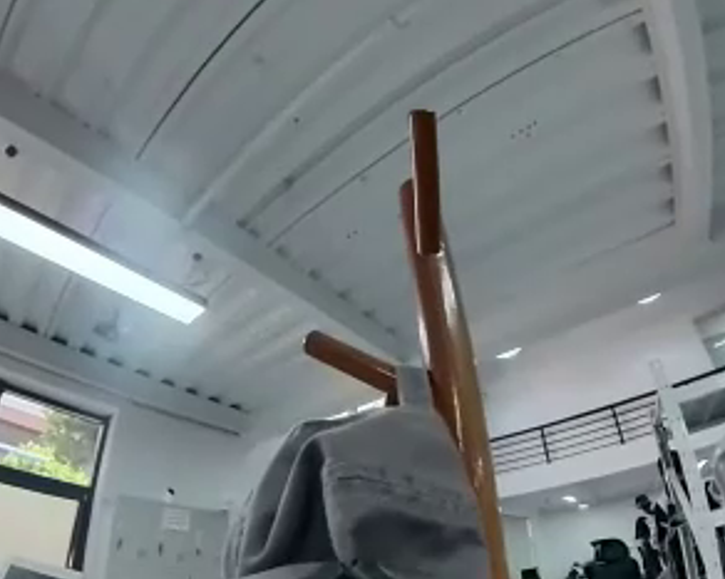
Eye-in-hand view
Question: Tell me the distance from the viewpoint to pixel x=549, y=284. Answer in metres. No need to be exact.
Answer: 2.18 m or so.

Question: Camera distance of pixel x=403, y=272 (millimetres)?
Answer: 2119 mm from the camera.

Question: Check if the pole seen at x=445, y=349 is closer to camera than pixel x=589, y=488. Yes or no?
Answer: Yes.

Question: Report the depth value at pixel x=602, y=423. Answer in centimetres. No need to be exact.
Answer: Maybe 579 cm.

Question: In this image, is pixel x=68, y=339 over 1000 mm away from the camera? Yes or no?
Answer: Yes.

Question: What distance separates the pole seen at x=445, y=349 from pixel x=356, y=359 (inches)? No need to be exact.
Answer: Around 2 in, point to point.

